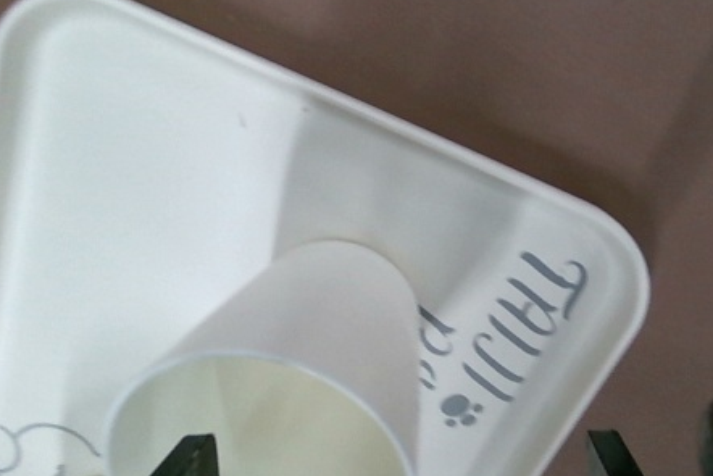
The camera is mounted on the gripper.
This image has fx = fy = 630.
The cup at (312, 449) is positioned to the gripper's left.
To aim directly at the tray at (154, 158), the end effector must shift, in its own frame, up.
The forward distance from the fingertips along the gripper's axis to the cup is 2.5 centimetres.
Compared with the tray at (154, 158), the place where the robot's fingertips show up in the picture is lower.
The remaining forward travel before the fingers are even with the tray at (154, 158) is 5.4 centimetres.
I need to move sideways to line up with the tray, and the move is 8.5 centimetres to the left.
